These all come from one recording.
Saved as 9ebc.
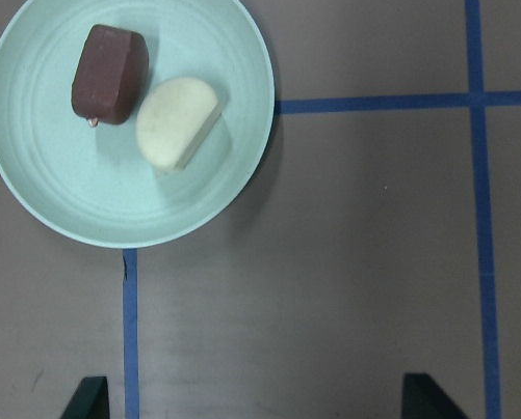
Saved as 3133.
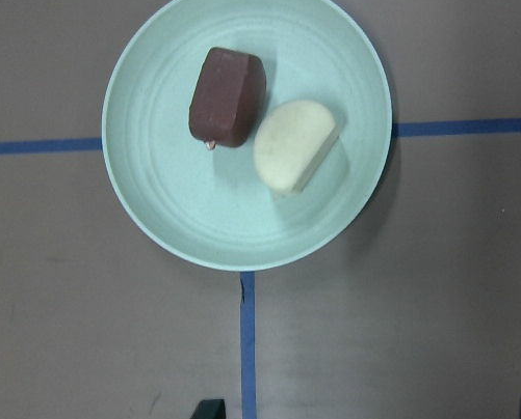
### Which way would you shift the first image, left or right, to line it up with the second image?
right

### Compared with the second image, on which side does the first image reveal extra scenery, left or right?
right

